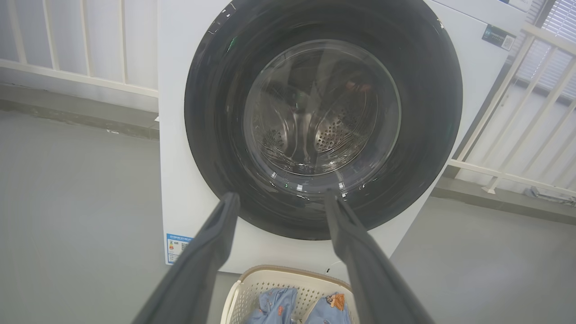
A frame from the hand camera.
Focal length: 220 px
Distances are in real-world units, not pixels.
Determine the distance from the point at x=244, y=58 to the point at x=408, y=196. 38.8 centimetres
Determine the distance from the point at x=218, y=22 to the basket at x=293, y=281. 51.9 centimetres
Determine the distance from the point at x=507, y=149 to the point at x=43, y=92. 254.9 centimetres
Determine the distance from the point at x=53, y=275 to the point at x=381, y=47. 81.8 centimetres
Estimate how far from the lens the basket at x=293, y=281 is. 50.1 centimetres
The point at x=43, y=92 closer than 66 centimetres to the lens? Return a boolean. False
